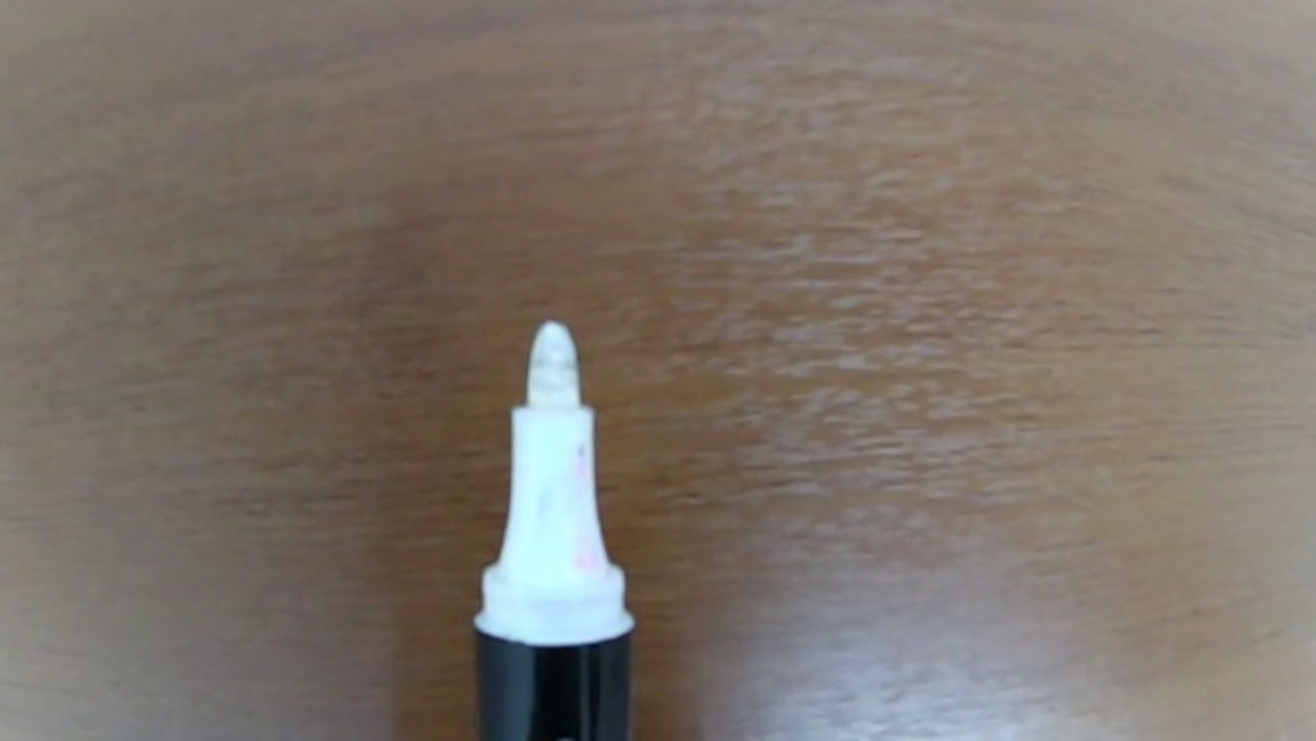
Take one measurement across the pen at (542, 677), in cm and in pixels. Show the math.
Physical size ≈ 1.3 cm
Edges: (477, 677), (627, 677)
Apparent size = 627 − 477 = 150 px
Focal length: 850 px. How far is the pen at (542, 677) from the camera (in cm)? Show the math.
Distance from the camera = focal length × physical size / apparent size = 850 × 1.3 / 150 = 7.4 cm
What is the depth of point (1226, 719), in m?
0.103
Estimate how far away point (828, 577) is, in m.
0.102
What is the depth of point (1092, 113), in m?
0.097
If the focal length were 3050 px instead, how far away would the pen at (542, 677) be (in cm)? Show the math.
Distance from the camera = focal length × physical size / apparent size = 3050 × 1.3 / 150 = 26.4 cm
